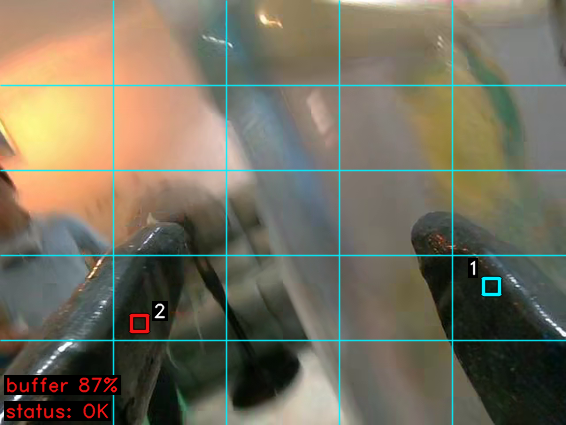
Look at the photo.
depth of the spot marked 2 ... 7.0 centimeters
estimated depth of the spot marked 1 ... 6.7 centimeters
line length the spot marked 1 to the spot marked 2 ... 6.7 centimeters
